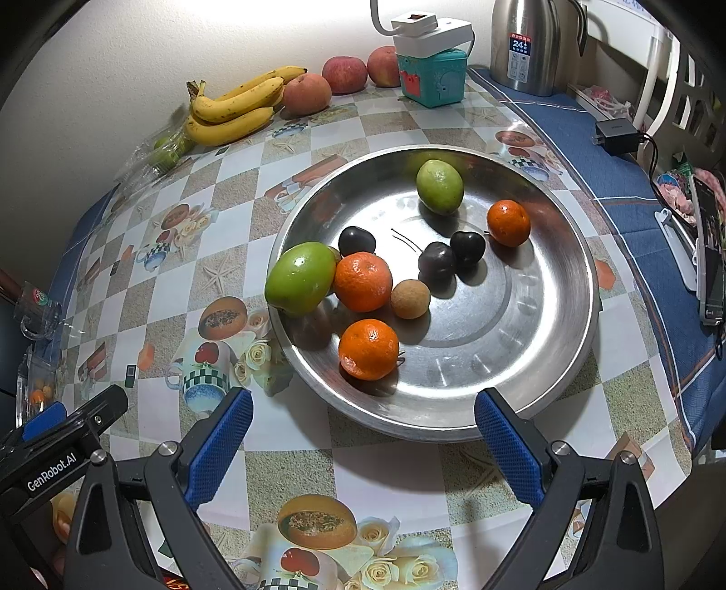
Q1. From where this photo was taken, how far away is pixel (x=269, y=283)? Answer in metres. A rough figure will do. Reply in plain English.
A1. In this image, the depth of pixel (x=269, y=283) is roughly 0.16 m.

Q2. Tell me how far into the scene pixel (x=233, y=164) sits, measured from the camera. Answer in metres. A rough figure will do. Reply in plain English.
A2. Seen from the camera, pixel (x=233, y=164) lies at a depth of 0.31 m.

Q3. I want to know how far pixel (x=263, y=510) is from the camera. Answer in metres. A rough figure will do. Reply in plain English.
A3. Pixel (x=263, y=510) sits 0.15 m from the camera.

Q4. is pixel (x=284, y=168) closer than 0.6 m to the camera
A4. Yes

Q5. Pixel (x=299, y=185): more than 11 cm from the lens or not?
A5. Yes

